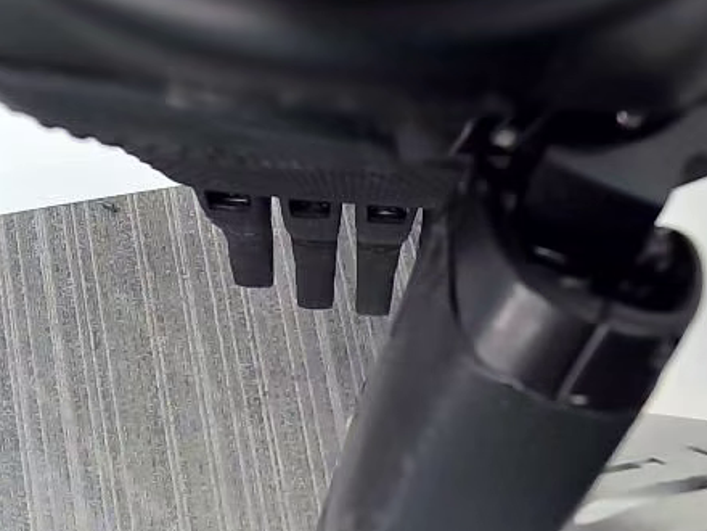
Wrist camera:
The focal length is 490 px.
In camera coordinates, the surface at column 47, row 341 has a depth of 25.1 in.
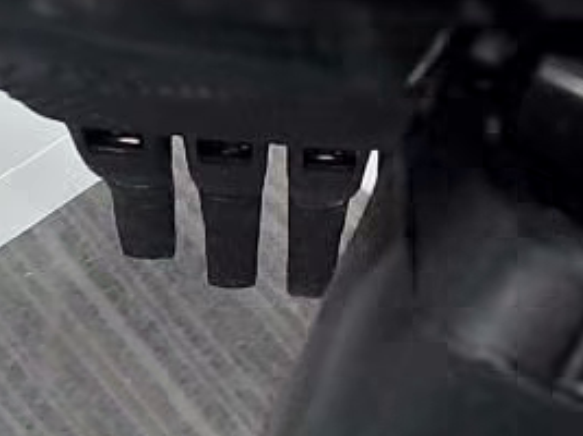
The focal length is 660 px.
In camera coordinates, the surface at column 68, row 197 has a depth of 26.8 in.
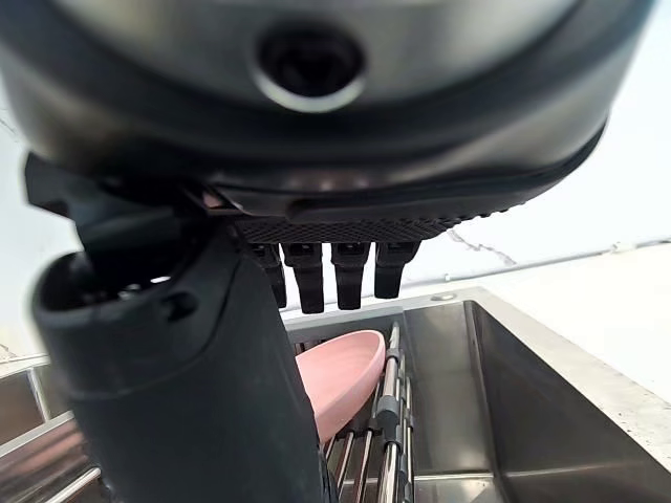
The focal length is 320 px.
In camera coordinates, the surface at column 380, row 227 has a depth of 3.2 in.
